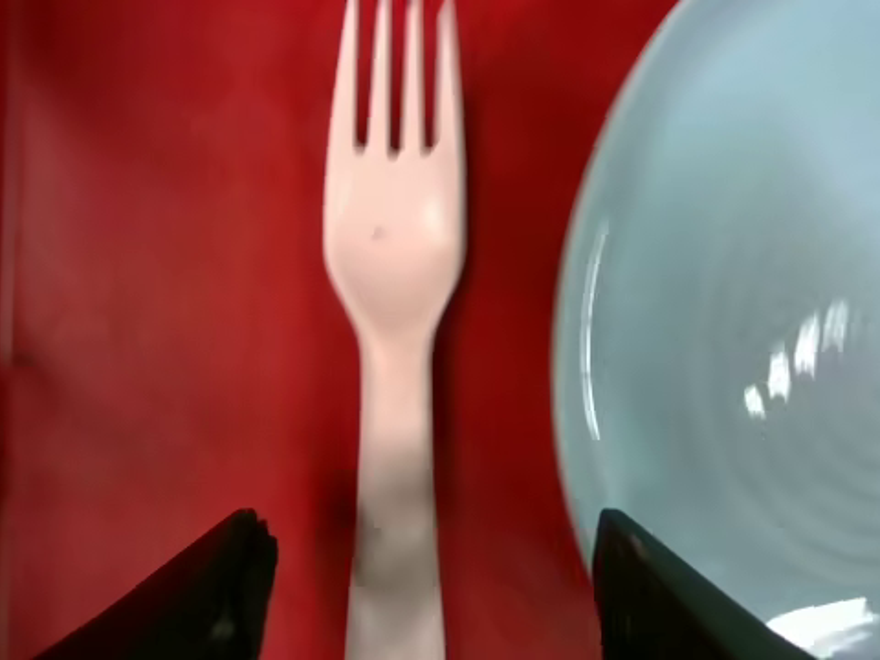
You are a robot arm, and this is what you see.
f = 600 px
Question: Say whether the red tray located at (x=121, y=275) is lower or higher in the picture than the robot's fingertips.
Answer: higher

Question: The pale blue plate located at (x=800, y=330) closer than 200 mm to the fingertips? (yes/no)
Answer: yes

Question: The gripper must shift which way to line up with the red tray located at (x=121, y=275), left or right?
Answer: left

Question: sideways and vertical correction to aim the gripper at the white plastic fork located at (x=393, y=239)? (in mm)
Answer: left: 6 and up: 40

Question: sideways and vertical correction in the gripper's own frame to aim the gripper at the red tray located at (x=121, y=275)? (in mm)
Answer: left: 55 and up: 34

